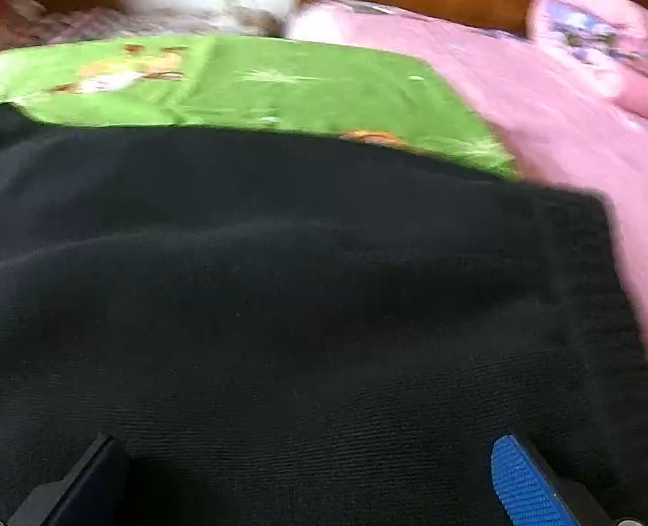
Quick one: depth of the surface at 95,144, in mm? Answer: 203
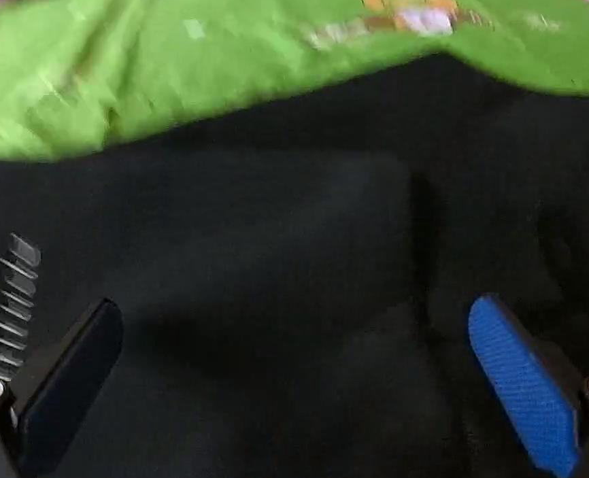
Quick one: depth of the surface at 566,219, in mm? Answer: 170
